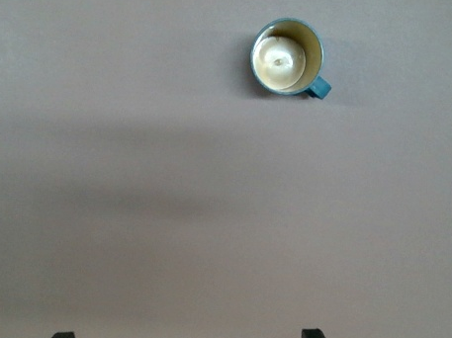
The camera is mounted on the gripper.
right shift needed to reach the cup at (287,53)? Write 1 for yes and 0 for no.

1

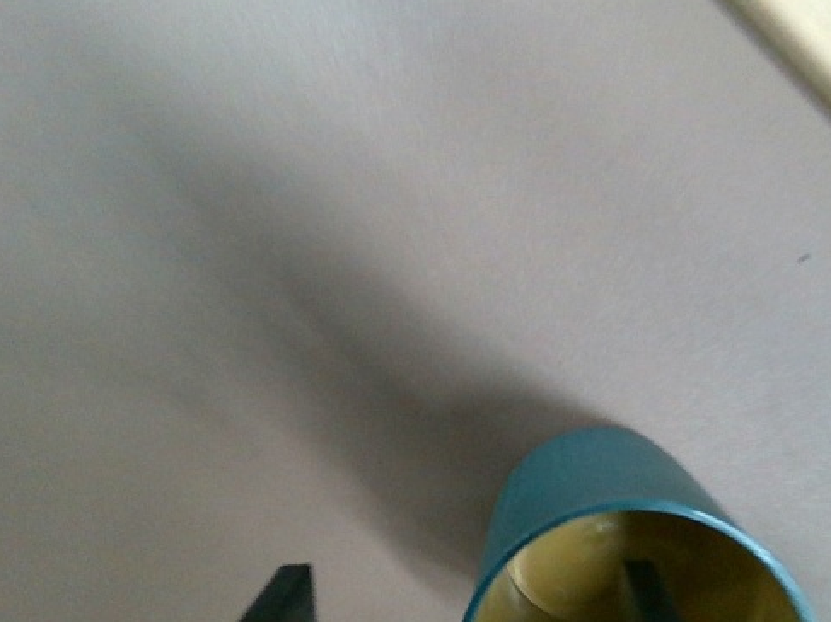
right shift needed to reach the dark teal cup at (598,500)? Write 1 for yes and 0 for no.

1

